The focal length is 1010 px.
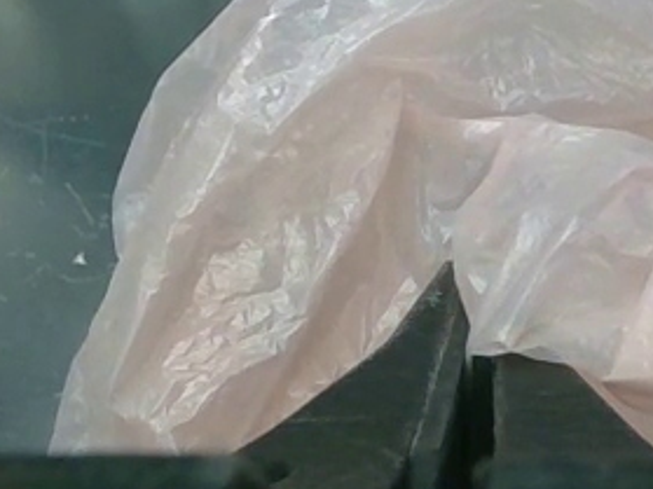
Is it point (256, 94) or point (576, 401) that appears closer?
point (576, 401)

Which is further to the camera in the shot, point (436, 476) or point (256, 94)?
point (256, 94)

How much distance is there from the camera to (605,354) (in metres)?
0.105

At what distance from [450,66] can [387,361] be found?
6.3 cm

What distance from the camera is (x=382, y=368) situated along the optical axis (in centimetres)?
10.3

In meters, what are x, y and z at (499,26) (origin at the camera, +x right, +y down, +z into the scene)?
(0.028, -0.035, 0.156)

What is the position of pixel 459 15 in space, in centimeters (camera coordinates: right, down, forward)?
(2.1, -3.6, 15.5)

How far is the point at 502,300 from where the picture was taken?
112 mm

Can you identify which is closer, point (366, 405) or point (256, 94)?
point (366, 405)

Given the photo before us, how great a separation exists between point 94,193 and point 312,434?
0.606 m

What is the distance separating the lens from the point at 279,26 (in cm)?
16.1

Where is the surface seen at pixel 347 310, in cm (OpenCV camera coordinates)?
(0.4, 0.9, 14.8)

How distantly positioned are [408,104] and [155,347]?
51 mm

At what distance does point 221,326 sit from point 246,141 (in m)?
0.027

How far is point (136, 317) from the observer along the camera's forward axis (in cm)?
15.4

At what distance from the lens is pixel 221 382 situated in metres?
0.148

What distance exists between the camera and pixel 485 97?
0.152 metres

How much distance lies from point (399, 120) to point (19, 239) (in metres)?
0.550

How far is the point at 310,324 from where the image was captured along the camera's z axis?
146 mm

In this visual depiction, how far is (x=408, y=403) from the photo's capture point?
0.303ft

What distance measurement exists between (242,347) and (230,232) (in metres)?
0.017
